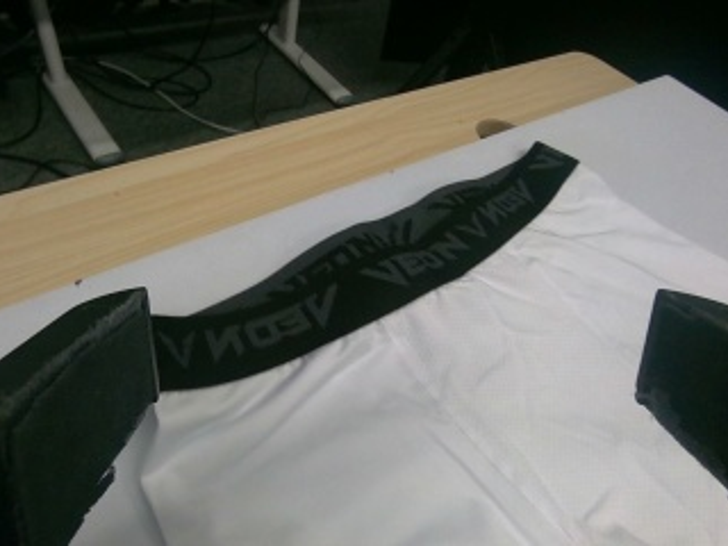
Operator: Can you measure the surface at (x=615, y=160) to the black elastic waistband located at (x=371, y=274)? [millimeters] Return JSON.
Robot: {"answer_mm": 276}
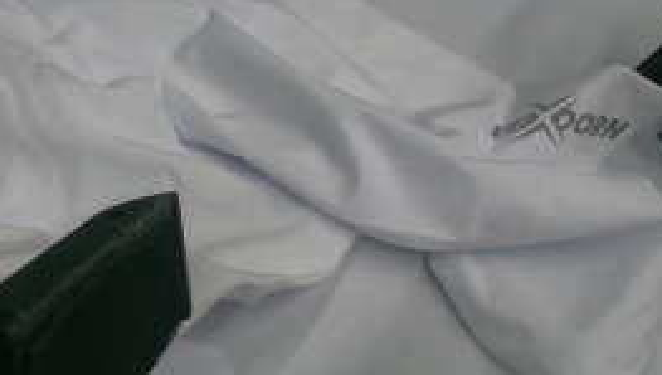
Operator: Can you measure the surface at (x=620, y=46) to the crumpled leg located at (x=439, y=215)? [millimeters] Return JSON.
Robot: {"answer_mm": 207}
